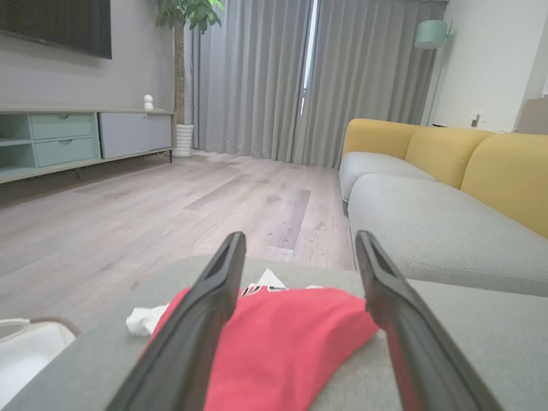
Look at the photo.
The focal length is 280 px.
Is the point at (116, 145) or the point at (385, 97) the nearer one?
Answer: The point at (116, 145)
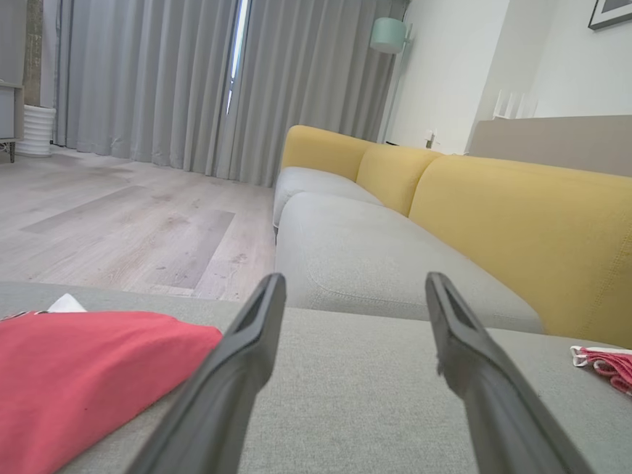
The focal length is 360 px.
Is the yellow backrest @ (540, 232) or the point at (303, 184) the nearer one?
Answer: The yellow backrest @ (540, 232)
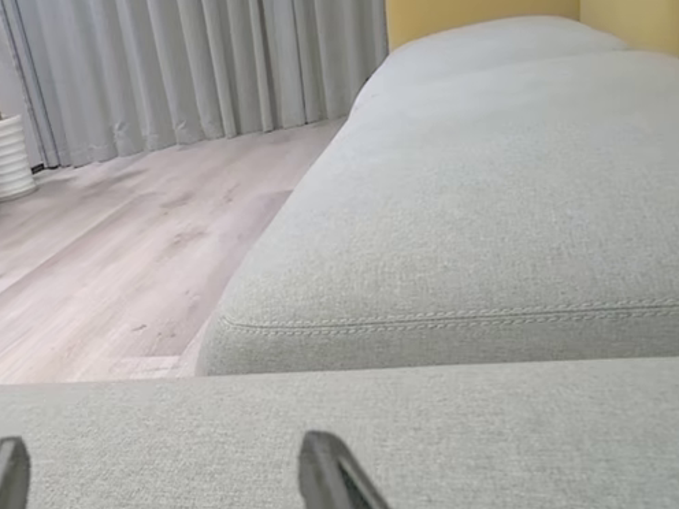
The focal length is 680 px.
Is the point at (122, 8) or the point at (143, 245) the nearer one?
Answer: The point at (143, 245)
